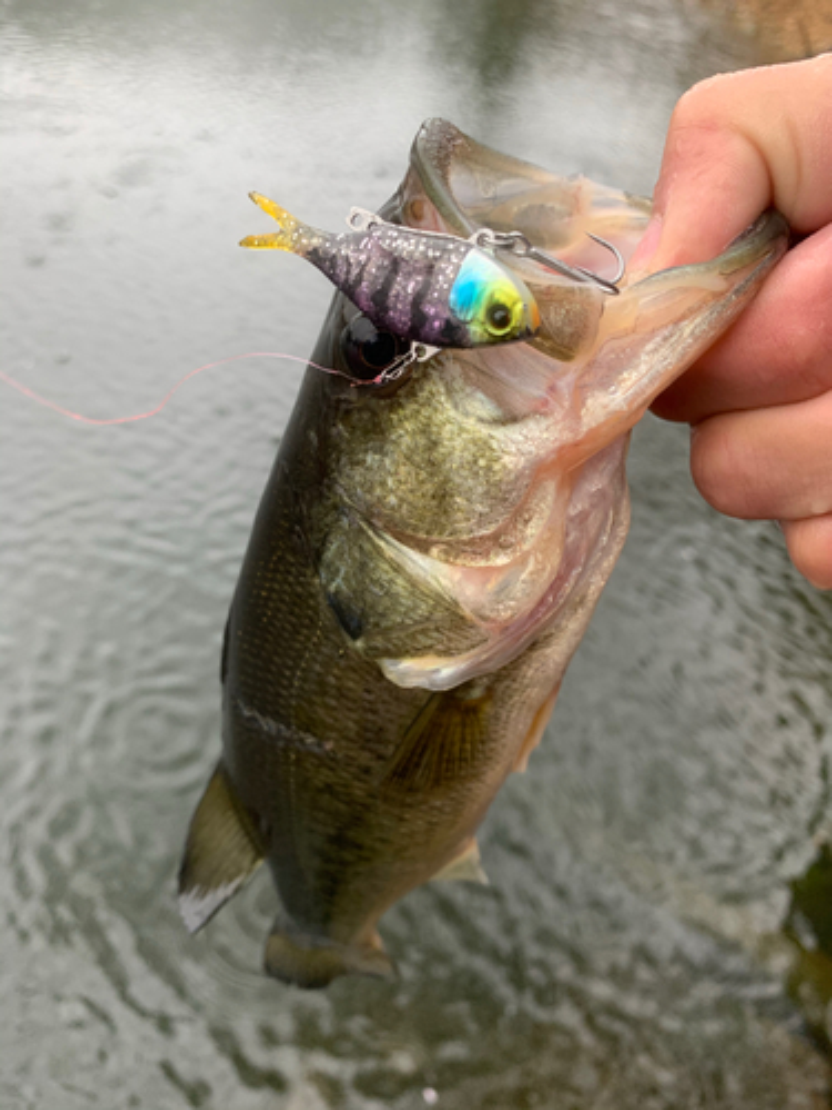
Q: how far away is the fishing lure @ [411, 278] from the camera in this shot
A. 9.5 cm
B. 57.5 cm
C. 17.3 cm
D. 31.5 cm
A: C
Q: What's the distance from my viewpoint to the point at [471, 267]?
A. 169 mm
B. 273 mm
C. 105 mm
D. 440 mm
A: A
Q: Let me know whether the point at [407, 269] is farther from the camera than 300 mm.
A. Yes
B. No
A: B
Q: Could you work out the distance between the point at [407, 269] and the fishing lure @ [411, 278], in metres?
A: 0.002 m
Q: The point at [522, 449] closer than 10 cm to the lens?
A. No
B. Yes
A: A
